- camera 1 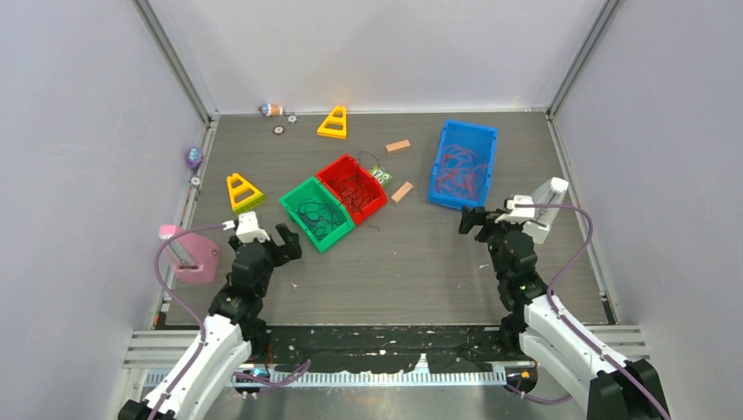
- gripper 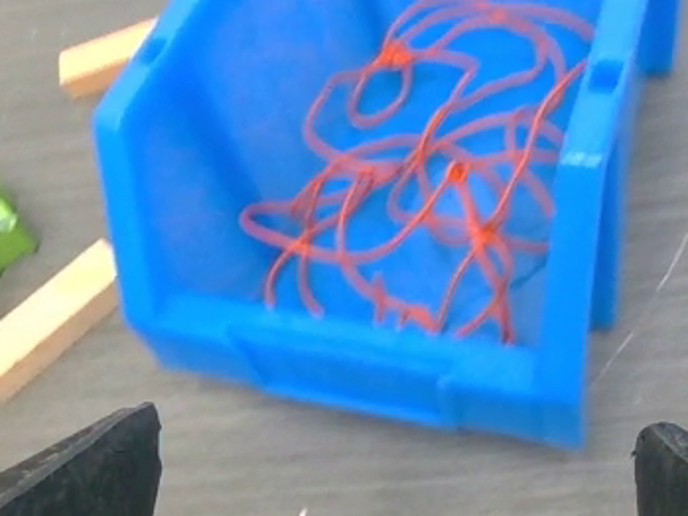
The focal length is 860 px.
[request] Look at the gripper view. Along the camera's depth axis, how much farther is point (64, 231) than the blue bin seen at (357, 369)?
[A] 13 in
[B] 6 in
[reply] B
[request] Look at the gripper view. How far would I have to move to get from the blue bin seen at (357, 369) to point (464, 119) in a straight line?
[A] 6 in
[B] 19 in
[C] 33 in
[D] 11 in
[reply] A
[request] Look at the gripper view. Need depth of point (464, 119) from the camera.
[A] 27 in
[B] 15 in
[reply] B
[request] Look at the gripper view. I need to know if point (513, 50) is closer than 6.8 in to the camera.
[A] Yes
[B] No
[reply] B
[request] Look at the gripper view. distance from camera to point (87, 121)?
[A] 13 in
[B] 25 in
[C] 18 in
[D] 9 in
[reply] C
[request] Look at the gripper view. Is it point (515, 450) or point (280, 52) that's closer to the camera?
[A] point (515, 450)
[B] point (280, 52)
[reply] A
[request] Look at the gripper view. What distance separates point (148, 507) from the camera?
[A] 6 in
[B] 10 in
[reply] A
